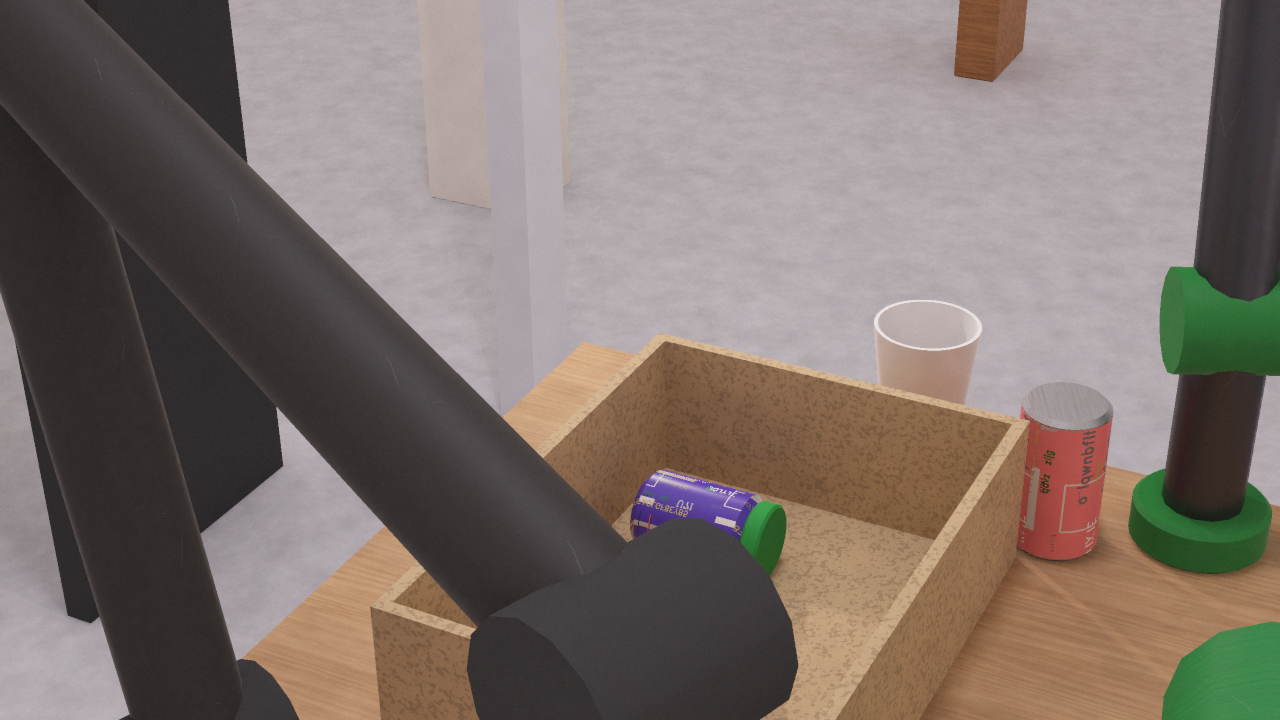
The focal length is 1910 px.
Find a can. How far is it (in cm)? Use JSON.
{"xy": [1063, 470], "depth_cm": 139.0}
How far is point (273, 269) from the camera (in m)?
0.777
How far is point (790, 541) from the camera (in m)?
1.455
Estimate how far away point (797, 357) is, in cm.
351.1
